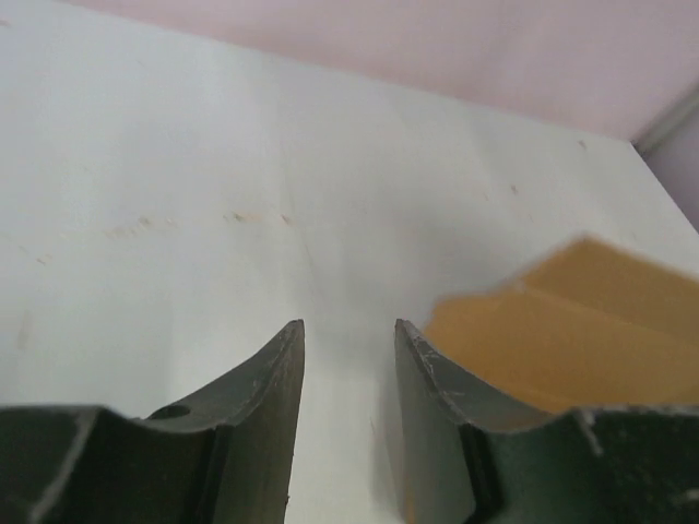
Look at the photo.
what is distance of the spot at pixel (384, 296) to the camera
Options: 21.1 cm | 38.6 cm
38.6 cm
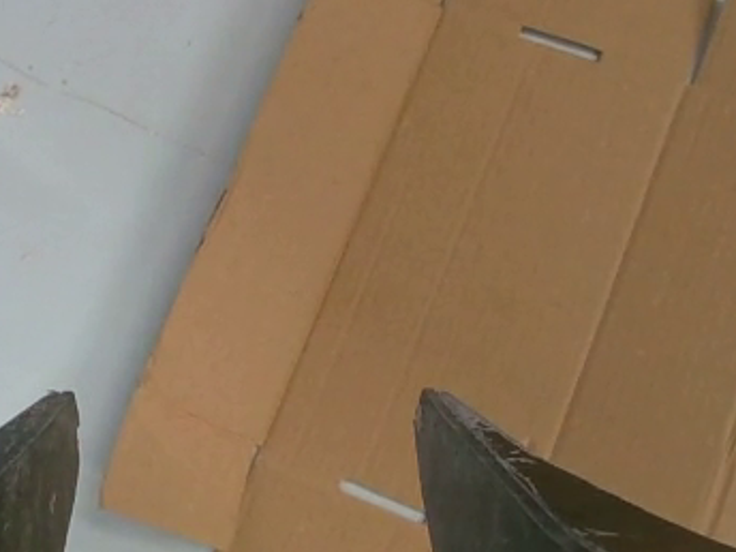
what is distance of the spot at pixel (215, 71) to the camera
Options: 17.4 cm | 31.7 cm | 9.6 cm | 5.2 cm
31.7 cm
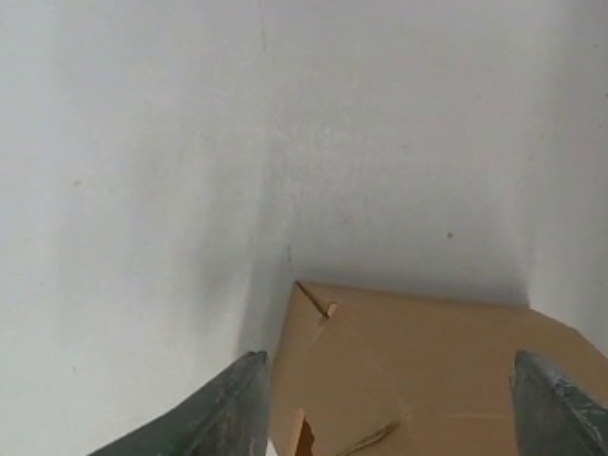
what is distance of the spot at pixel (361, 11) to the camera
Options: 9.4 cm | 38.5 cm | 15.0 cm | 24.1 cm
38.5 cm
